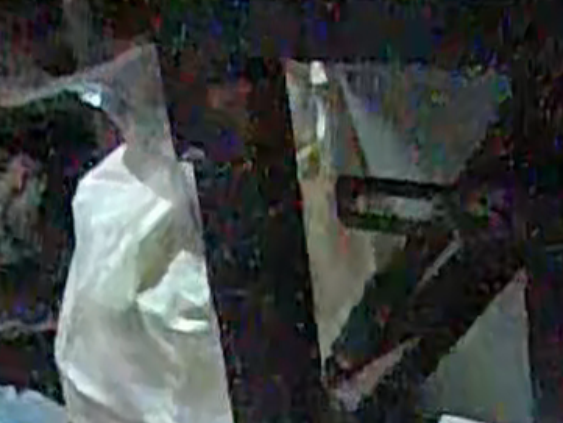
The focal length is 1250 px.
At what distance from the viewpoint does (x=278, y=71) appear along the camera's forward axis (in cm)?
45.1

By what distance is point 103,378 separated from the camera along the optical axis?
39.42 inches

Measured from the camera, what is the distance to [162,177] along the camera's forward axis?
3.162 feet

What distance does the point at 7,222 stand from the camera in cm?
168.5

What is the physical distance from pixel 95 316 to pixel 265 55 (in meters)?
0.609

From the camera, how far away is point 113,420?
1.023 meters

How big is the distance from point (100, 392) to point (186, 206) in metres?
0.165

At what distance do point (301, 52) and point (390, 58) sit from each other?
3.0 cm

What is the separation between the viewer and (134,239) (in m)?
1.030

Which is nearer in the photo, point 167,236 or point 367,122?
point 367,122

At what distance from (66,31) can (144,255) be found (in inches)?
23.28

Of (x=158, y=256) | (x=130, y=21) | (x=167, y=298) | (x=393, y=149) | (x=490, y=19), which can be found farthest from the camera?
(x=158, y=256)

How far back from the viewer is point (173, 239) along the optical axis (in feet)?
3.309

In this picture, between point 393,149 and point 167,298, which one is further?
point 167,298

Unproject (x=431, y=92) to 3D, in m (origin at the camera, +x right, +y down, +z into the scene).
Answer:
(0.054, -0.042, 0.444)

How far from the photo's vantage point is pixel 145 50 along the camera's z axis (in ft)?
1.519

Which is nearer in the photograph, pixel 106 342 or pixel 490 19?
pixel 490 19

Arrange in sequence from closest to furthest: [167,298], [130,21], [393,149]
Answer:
[130,21], [393,149], [167,298]

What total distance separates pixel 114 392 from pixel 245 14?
25.09 inches

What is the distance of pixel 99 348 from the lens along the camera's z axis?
3.308 feet

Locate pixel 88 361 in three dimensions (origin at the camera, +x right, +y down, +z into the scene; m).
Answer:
(-0.156, 0.121, 1.017)

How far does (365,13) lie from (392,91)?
65 mm

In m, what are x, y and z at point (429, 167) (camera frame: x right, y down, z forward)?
(0.060, -0.018, 0.505)
